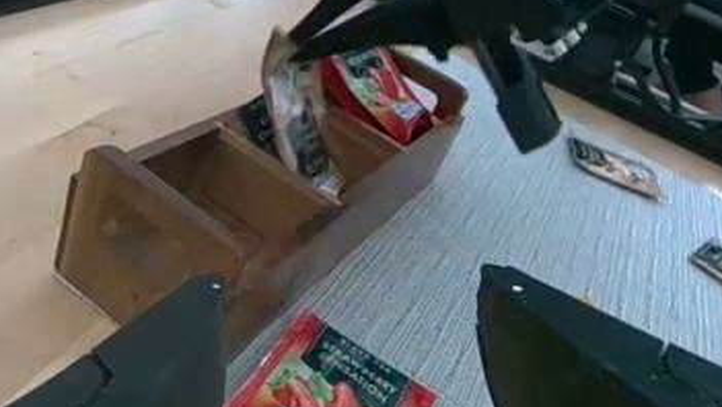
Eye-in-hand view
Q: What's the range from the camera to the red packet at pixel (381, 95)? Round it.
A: About 15 in
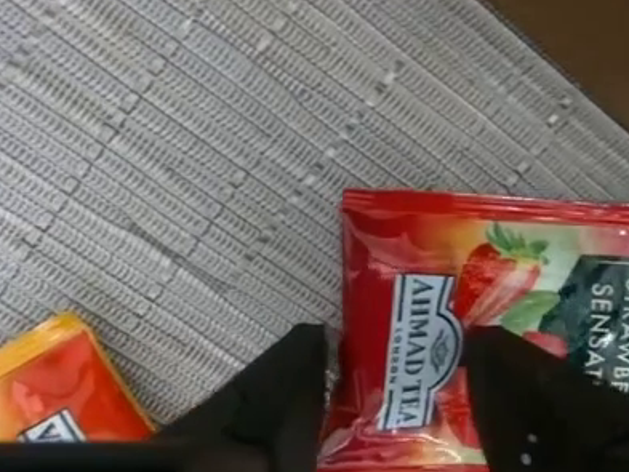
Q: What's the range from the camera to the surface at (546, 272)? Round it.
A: About 4 in
